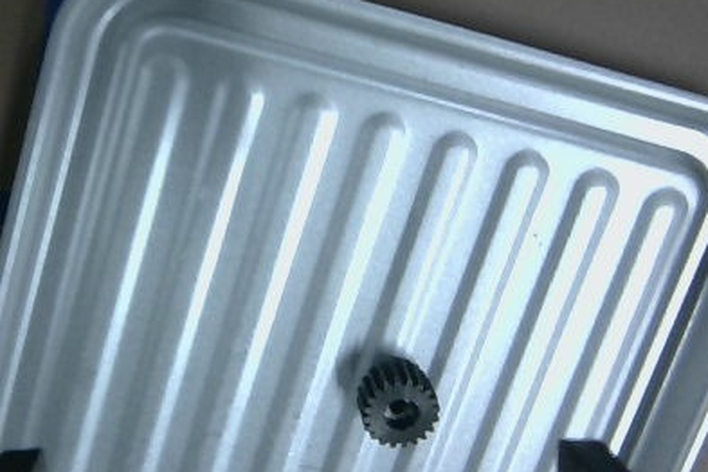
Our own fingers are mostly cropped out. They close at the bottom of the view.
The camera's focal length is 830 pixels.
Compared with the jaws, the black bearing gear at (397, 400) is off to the right.
